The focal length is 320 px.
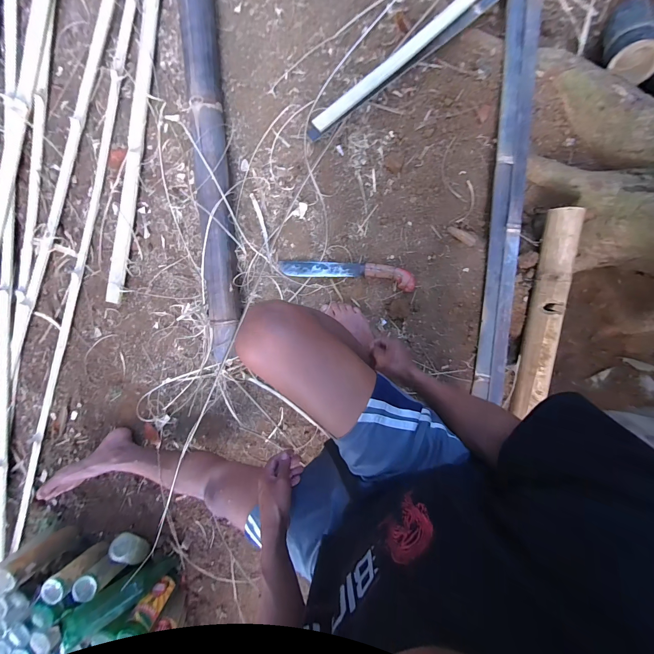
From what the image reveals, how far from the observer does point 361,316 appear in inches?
32.69

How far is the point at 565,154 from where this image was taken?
77.7cm

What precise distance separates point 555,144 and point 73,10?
1.27 m

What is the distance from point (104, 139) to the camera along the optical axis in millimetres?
843

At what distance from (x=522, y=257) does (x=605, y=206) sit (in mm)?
187

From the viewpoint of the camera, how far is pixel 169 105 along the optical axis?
0.81m

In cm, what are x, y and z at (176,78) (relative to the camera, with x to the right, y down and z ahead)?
(-38.5, -63.5, 81.1)

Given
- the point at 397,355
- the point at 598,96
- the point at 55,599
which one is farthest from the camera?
the point at 55,599

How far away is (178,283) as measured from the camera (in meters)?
0.88

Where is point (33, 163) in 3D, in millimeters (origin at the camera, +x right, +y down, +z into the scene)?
(-808, -451, 875)

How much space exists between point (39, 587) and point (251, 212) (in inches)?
44.76

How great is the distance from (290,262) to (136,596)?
3.240ft

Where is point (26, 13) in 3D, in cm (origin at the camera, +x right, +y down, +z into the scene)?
(-78.6, -82.1, 83.1)

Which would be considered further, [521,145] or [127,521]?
[127,521]

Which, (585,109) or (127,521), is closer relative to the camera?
(585,109)

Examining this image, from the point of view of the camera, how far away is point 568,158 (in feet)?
2.55

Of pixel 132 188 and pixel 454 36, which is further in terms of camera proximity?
pixel 132 188

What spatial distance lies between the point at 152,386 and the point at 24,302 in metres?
0.46

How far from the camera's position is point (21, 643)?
2.781ft

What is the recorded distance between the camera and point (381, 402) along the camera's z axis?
42.8 centimetres

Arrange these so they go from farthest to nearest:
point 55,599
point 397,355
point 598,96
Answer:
point 55,599, point 598,96, point 397,355

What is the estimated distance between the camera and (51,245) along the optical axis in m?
0.90

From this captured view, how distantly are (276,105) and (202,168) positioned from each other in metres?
0.25
